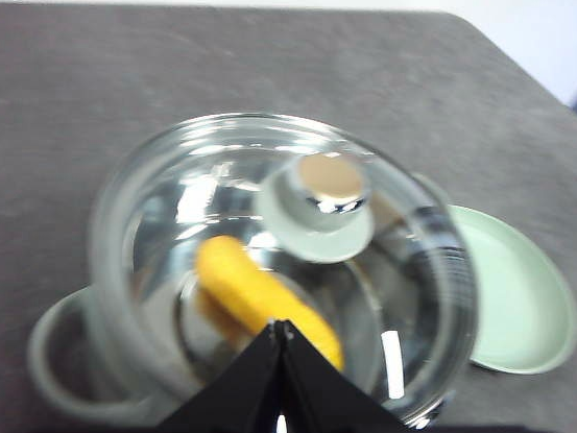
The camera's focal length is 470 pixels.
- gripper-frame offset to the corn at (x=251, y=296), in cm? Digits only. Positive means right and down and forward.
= -1.8, 7.2, 16.3
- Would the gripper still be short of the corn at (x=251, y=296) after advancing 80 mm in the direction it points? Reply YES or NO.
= YES
